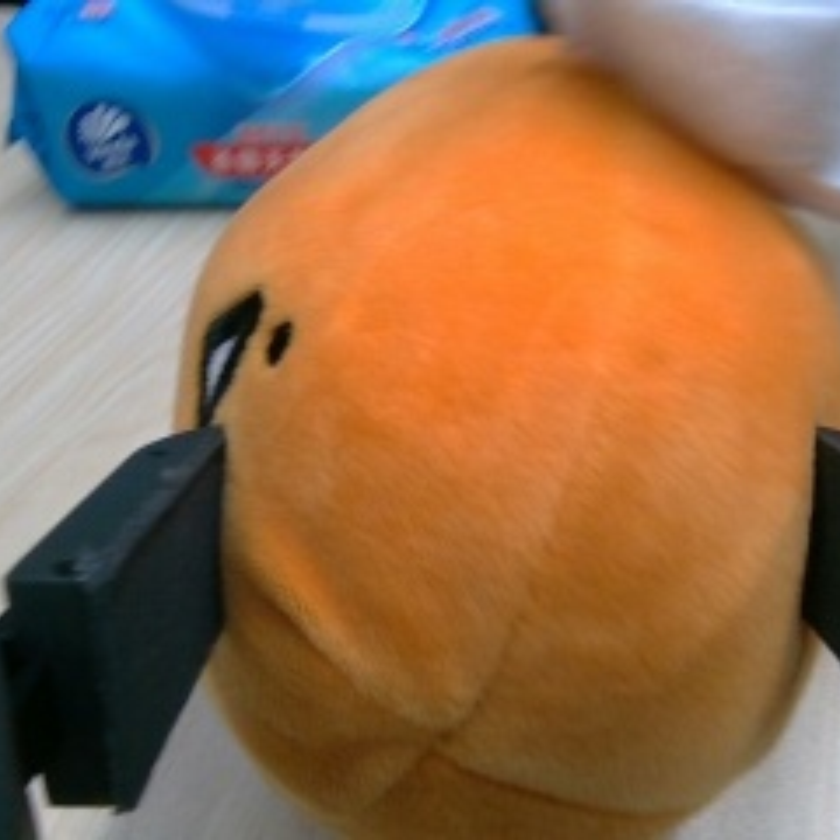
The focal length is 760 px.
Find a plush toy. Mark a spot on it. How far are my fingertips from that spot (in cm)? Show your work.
Where the fingertips would meet: pixel (478, 387), depth ≈ 10.8 cm
Plush toy: pixel (526, 351), depth ≈ 7.4 cm
Ahead = object depth − fingertip depth = 7.4 − 10.8 = -3.4 cm
Right of the fingertips ≈ 0.3 cm
Down from the fingertips ≈ -0.2 cm
Straight-line distance = √(ahead² + right² + down²) = √((-3.4)² + 0.3² + (-0.2)²) = 3.4 cm
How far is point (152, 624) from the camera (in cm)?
6.9
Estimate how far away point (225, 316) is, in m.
0.09
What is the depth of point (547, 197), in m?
0.08
